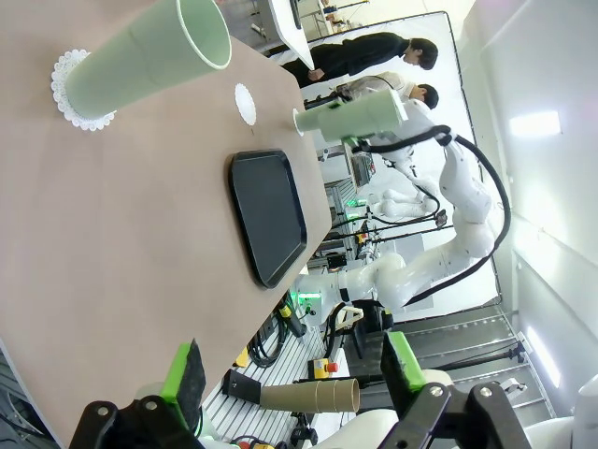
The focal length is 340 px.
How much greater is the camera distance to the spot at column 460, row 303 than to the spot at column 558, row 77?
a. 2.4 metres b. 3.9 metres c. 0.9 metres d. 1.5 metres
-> a
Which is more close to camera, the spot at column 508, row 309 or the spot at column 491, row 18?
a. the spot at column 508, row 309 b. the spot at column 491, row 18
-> b
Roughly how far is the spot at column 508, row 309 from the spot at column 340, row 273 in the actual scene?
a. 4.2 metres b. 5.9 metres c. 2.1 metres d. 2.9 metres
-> a
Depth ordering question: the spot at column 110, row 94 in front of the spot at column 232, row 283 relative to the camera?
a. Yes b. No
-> a
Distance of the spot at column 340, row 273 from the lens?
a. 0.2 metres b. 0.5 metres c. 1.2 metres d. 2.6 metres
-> c
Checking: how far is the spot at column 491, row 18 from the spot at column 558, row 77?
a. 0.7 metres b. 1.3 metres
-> b
